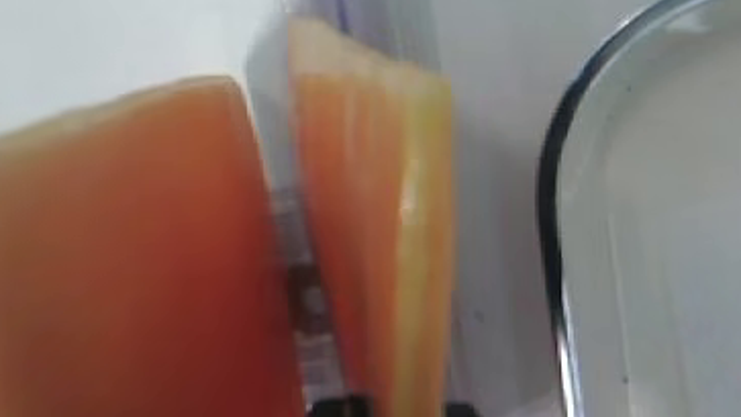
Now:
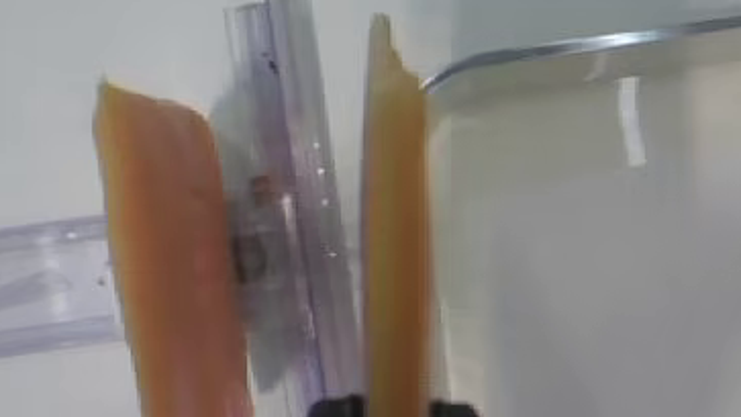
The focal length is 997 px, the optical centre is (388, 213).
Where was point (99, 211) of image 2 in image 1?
hidden
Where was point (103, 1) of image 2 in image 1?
out of view
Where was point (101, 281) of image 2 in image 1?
hidden
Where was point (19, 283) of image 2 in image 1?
out of view
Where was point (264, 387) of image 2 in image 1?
out of view
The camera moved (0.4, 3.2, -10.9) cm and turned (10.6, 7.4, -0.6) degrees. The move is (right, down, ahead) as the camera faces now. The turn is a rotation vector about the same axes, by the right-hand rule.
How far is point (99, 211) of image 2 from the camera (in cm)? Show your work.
In image 1: hidden, so can't triangulate
Estimated depth ≈ 27.4 cm
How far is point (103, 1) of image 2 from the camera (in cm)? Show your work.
In image 1: out of view, so can't triangulate
Estimated depth ≈ 26.8 cm
